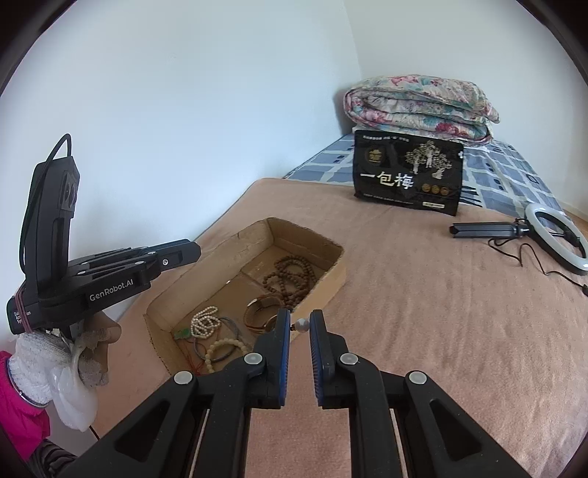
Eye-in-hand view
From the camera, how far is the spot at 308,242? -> That's 34.1cm.
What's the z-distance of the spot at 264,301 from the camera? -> About 30.6cm.
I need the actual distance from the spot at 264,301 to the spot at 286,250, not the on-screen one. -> approx 11.4cm
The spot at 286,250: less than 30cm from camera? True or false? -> False
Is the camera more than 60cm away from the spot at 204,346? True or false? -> False
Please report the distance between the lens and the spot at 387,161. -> Its depth is about 40.7cm.
